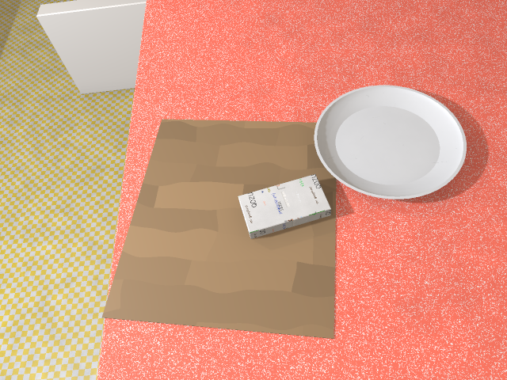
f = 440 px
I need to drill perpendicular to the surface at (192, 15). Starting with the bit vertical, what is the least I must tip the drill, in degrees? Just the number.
0
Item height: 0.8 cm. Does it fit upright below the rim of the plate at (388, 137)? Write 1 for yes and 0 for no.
1
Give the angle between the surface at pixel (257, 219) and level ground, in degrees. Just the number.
0
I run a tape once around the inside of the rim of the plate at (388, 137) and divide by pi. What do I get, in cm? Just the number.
21.5
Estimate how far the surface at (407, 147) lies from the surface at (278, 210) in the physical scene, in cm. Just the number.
22.8
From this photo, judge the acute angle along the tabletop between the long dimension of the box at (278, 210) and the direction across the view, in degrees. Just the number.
16
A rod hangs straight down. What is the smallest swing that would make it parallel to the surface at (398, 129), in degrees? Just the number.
90
